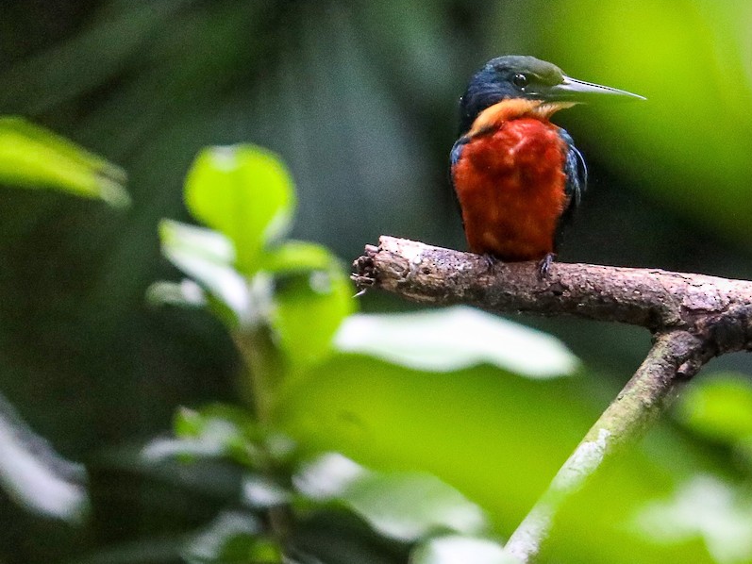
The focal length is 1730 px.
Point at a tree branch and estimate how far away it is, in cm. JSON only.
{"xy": [676, 298], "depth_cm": 60.2}
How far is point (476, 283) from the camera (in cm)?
64.4
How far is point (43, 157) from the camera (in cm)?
42.1
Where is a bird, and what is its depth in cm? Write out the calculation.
Pixel: (519, 159)
Edge pixels: (508, 261), (527, 55)
Span in pixels = √((527 − 508)² + (261 − 55)²) = 207 px
Actual span ≈ 9.1 cm
Distance from the camera = focal length × actual span / span in pixels = 1730 × 9.1 / 207 = 76.1 cm
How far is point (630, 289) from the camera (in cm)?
61.4
